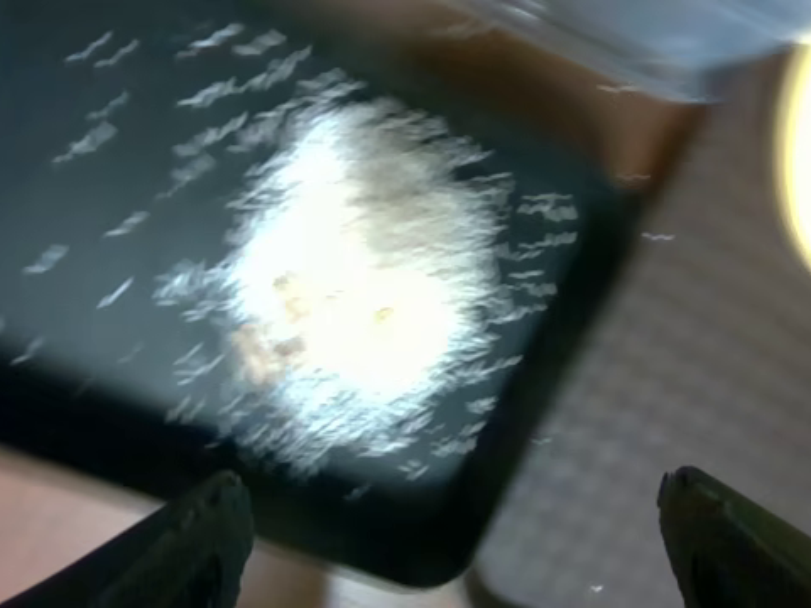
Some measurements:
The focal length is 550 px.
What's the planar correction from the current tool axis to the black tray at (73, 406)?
left 15.7 cm, down 6.5 cm
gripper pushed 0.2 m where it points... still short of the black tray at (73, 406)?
nope
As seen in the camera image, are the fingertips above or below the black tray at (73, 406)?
below
